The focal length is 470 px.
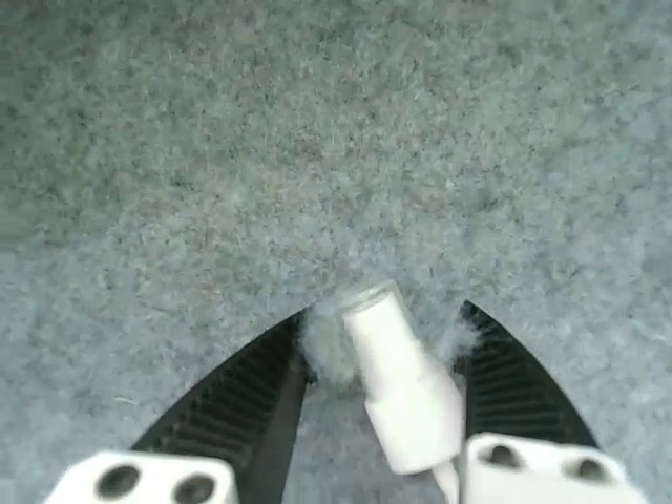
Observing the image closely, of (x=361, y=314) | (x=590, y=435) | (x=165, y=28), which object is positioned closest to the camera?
(x=590, y=435)

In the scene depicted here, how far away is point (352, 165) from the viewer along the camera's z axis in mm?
129

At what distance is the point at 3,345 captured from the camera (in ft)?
0.430

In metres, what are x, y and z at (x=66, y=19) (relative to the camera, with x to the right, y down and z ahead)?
(-0.077, -0.066, 0.135)

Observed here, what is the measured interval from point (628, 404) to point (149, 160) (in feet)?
0.468

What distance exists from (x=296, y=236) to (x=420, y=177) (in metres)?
0.037

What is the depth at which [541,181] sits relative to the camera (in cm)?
12.6

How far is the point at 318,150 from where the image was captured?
0.426 ft

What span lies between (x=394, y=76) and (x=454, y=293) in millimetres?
61

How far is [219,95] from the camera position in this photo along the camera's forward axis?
0.433 feet

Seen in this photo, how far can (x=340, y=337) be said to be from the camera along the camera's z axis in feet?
0.383

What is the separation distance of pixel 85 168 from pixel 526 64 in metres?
0.124

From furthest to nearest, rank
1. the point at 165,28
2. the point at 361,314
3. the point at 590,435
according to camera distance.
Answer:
the point at 165,28
the point at 361,314
the point at 590,435

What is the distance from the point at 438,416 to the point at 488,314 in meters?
0.034

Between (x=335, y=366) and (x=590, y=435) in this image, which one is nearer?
(x=590, y=435)

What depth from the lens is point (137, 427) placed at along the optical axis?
12.8 cm

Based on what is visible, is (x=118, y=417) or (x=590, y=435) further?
(x=118, y=417)

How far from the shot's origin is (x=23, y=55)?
0.444 ft

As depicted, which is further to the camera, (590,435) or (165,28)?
(165,28)

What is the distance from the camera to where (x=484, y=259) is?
0.413 ft

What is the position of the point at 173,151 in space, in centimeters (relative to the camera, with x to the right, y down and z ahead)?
(-4.5, -2.8, 13.2)

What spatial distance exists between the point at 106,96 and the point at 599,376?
0.153 metres

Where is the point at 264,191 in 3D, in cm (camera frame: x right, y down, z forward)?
(-2.0, -1.6, 13.0)
